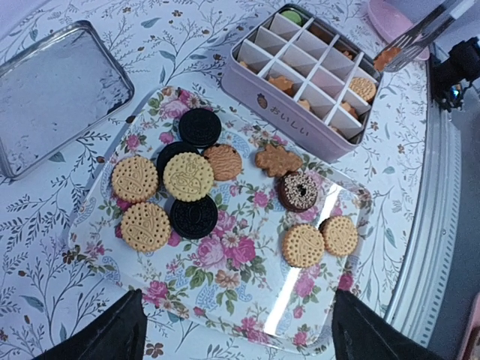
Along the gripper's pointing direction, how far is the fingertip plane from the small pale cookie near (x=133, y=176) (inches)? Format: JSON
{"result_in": 5.9}
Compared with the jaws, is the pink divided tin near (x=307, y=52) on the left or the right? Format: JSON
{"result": "right"}
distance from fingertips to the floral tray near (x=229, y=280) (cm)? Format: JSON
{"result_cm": 15.5}
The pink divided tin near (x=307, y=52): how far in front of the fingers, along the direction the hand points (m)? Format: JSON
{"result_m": 0.297}
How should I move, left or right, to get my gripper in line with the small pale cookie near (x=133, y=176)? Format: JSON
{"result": "left"}
